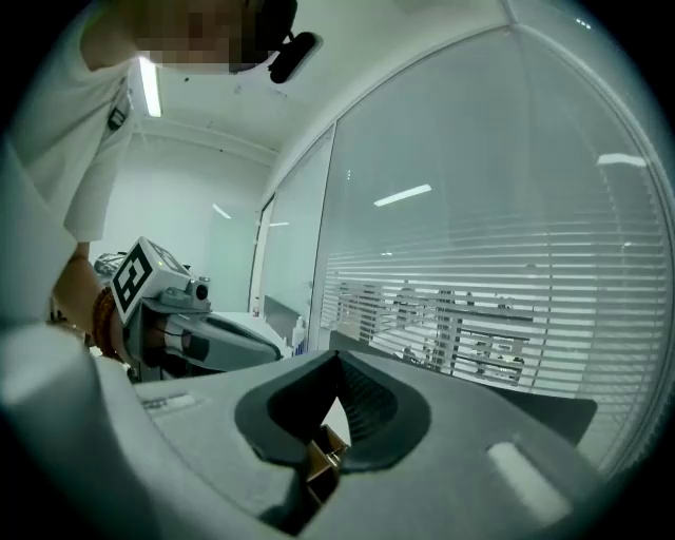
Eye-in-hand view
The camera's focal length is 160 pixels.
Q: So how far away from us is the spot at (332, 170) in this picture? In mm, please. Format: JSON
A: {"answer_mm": 889}
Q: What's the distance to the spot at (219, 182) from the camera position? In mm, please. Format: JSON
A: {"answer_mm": 2341}
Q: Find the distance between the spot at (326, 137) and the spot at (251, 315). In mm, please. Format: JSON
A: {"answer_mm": 1850}
